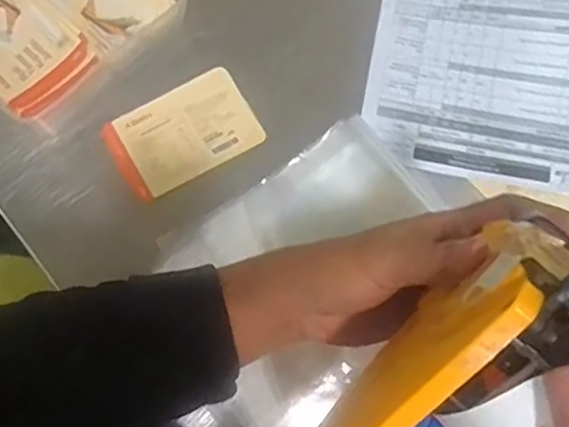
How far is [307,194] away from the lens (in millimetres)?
558

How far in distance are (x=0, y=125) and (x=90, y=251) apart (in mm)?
149

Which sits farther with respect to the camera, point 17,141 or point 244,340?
point 17,141

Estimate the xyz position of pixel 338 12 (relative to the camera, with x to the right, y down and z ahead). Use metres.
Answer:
(0.049, -0.191, 0.638)

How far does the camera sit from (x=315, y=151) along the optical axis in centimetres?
57.2

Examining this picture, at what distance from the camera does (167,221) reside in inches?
22.11

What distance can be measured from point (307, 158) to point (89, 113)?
20.1 cm

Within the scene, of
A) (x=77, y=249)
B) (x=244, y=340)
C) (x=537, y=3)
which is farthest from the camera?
(x=537, y=3)

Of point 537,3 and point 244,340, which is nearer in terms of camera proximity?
point 244,340

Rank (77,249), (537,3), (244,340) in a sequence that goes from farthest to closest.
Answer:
(537,3)
(77,249)
(244,340)

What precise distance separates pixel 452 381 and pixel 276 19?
0.49 m

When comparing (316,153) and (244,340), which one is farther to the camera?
(316,153)

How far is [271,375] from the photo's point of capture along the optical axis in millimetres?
517

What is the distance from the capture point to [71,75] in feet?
1.86

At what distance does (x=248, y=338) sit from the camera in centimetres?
35.7

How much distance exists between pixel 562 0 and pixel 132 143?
403mm

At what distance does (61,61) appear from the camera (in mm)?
565

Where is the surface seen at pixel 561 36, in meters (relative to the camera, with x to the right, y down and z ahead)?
(0.247, -0.157, 0.610)

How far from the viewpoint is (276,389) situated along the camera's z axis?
51.5 cm

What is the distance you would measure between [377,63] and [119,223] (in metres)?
0.28

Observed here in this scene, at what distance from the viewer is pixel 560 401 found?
20.5 cm

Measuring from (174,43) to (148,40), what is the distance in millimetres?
29

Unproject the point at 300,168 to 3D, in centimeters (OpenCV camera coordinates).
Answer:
(1.3, -3.8, 56.8)
